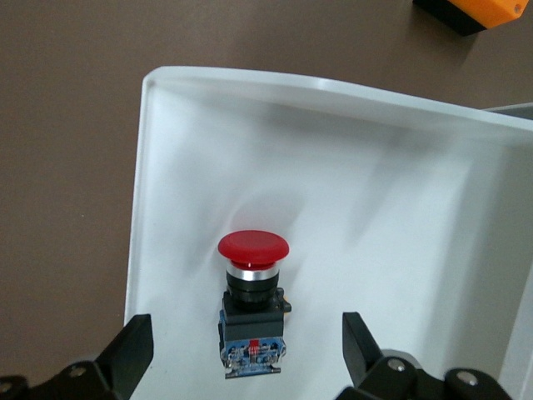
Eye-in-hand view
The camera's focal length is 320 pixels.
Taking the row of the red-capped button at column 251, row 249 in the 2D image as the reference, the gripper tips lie below it.
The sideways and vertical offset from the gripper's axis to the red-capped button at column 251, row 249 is 2 mm to the right and 35 mm up.
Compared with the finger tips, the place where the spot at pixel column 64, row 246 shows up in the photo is higher.
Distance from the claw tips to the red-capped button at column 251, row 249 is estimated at 35 mm.
